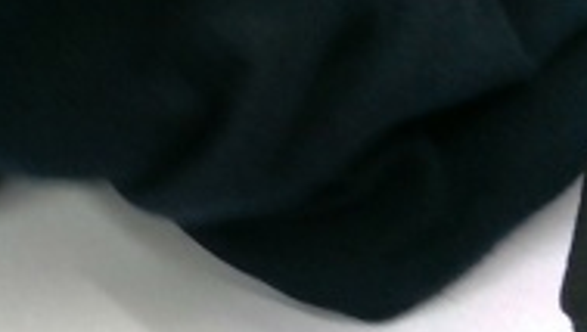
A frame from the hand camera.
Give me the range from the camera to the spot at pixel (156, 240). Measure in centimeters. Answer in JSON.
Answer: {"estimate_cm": 21.7}
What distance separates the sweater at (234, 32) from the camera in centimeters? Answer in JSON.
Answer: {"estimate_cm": 14.6}
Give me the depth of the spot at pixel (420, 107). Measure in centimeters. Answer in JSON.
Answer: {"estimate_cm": 17.5}
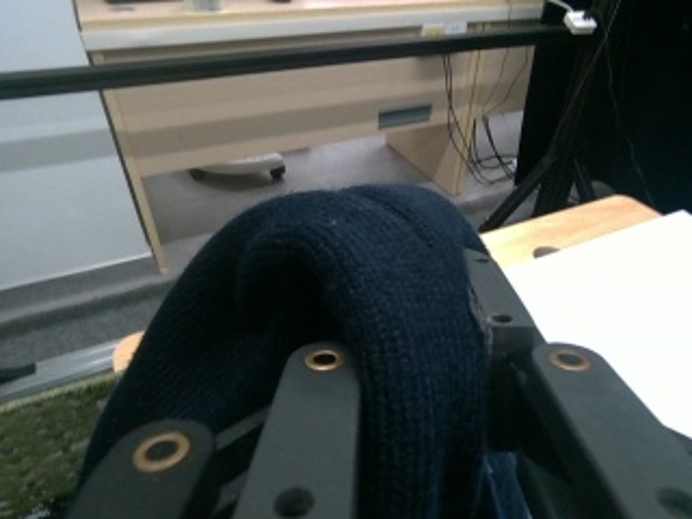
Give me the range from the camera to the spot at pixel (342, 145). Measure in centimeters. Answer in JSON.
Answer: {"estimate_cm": 232.1}
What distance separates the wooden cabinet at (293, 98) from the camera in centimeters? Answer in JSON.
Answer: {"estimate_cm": 145.0}
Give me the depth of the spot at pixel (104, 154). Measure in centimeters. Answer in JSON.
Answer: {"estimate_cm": 128.4}
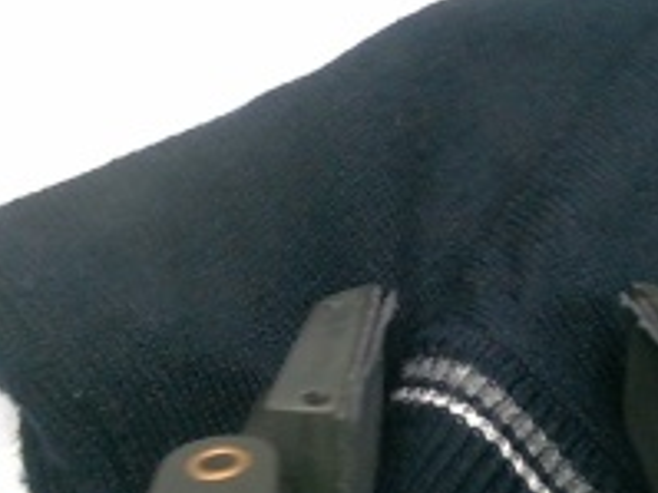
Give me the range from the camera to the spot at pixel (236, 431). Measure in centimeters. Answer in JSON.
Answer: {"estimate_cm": 9.9}
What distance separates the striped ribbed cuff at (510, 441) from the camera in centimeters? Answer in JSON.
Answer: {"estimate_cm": 9.0}
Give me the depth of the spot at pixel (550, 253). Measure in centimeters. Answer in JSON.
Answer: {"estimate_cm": 11.5}
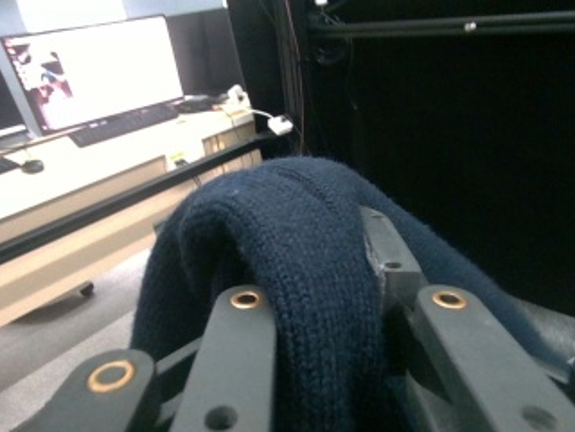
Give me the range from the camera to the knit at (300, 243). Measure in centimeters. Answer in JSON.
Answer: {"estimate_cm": 7.8}
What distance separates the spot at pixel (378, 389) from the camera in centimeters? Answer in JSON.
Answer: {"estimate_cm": 7.6}
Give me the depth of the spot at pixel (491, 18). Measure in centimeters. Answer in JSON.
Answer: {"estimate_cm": 104.9}
